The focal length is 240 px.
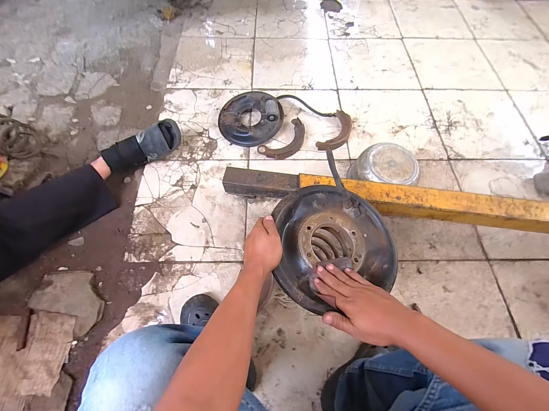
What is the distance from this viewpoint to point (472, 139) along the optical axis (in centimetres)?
100.4

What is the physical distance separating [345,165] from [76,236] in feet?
3.283

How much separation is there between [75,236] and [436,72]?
1.701m

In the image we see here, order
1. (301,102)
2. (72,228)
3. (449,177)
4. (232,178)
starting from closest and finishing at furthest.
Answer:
1. (232,178)
2. (72,228)
3. (449,177)
4. (301,102)

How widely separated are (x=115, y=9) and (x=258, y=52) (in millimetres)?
865

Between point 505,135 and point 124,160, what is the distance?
1.513 m

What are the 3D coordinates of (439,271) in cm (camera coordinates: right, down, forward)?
(53.5, 21.5, 77.6)

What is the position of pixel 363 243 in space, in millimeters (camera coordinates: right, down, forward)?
(187, 80, 504)

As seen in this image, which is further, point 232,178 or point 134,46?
point 134,46

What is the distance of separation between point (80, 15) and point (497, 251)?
2.290 metres

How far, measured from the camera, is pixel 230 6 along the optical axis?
4.543ft

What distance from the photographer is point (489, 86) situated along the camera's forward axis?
113.7 centimetres

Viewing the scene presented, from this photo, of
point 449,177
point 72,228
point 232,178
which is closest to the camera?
point 232,178

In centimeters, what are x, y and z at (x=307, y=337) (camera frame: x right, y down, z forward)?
(9.5, 37.4, 67.5)

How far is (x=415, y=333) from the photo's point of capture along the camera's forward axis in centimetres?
32.6

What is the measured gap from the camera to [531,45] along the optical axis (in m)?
1.253

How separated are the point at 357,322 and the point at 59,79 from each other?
5.188 feet

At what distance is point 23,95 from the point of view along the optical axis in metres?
1.077

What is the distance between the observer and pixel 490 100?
1100mm

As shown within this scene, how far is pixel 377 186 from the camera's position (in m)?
0.713

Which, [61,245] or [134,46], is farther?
[134,46]

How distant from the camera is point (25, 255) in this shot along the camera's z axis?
0.747 metres

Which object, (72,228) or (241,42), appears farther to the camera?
(241,42)
